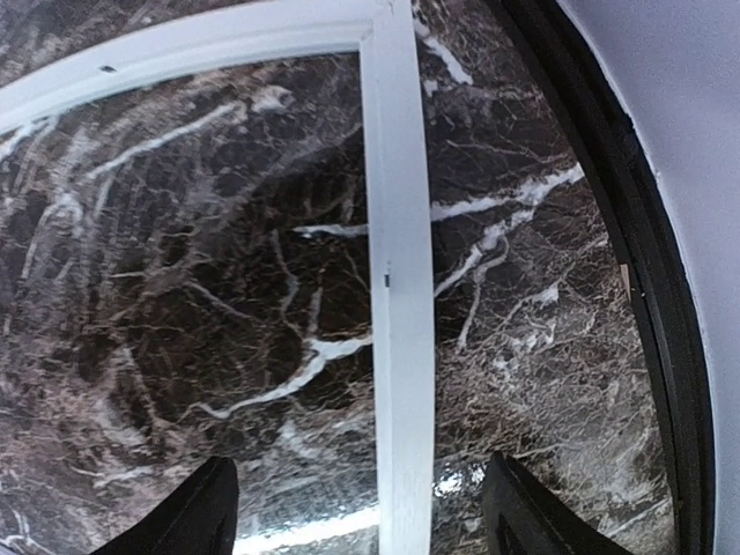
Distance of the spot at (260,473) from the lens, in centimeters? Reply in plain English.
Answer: In this image, the depth of the spot at (260,473) is roughly 15 centimeters.
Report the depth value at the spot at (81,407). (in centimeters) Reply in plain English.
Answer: The distance between the lens and the spot at (81,407) is 16 centimeters.
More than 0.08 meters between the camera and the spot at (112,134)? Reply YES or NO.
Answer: YES.
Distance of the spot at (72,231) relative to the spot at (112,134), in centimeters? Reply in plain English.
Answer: distance from the spot at (112,134) to the spot at (72,231) is roughly 5 centimeters
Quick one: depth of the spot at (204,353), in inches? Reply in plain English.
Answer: Seen from the camera, the spot at (204,353) lies at a depth of 6 inches.
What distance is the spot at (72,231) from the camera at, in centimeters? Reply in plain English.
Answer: From the viewpoint of this photo, the spot at (72,231) is 15 centimeters away.
